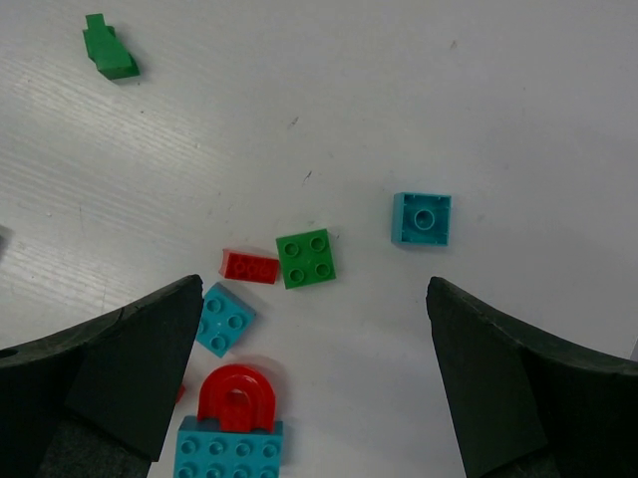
<question>In three-dimensional space, how far apart are the teal square brick at <422, 218> and the long teal brick at <229, 448>, in centimeters? No need to be exact.</question>
<answer>Approximately 18cm</answer>
<question>I want to know how far the green square brick at <306, 257> is from the camera. Use centimeters. No need to be exact.</question>
<answer>Approximately 24cm</answer>
<question>Between the spot at <517, 290> and the small teal brick at <224, 318>, which is at greater depth?</question>
<answer>The spot at <517, 290></answer>
<question>Find the distance between the teal square brick at <422, 218> and the camera. Use centimeters. No need to be exact.</question>
<answer>Approximately 24cm</answer>
<question>Depth to the long teal brick at <229, 448>, please. Use centimeters. No need to be exact.</question>
<answer>Approximately 24cm</answer>
<question>Tell me how far into the scene the red arch at <236, 395> sits, measured from the camera. Use centimeters. No need to be exact.</question>
<answer>Approximately 25cm</answer>
<question>Looking at this photo, what's the depth of the red flat brick at <249, 267>, in centimeters? No need to be exact.</question>
<answer>Approximately 24cm</answer>
